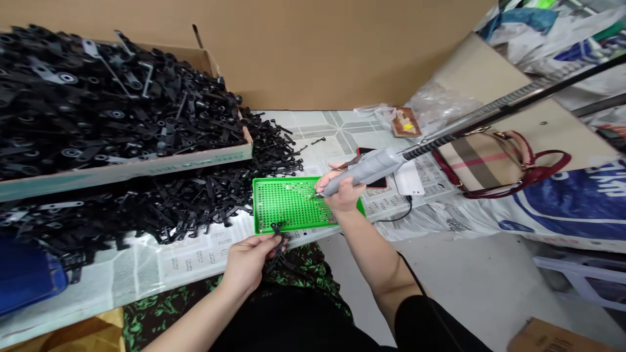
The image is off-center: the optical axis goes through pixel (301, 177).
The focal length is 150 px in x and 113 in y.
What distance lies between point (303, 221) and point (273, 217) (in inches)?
2.59

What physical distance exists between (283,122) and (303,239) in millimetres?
411

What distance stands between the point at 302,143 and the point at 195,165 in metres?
0.28

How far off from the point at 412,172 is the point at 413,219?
53.3 centimetres

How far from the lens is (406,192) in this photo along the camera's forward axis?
418 mm

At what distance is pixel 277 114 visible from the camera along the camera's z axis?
45.1cm

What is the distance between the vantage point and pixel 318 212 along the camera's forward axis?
35.7 centimetres

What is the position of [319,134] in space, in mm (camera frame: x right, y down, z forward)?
(53, -171, 460)

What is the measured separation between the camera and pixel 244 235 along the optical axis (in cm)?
31.2

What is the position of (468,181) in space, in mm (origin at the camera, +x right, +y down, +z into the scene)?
(513, 19, 469)

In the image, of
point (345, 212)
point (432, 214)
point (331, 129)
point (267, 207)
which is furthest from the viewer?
point (432, 214)

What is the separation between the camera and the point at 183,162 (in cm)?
19.8

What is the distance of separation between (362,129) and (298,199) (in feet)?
1.25

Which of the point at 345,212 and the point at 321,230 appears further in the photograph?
the point at 321,230

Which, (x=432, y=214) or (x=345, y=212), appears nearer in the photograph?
(x=345, y=212)

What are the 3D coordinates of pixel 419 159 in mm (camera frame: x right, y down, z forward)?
(397, -79, 515)

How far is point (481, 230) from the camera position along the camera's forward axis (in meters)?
0.63

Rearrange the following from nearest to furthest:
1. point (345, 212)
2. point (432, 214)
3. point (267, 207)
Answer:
point (345, 212) → point (267, 207) → point (432, 214)

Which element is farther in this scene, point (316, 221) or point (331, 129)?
point (331, 129)

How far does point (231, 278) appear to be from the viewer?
0.22 meters

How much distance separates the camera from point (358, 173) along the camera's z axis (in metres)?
0.21

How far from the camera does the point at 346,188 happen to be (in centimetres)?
22.2

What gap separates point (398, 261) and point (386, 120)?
0.55 metres
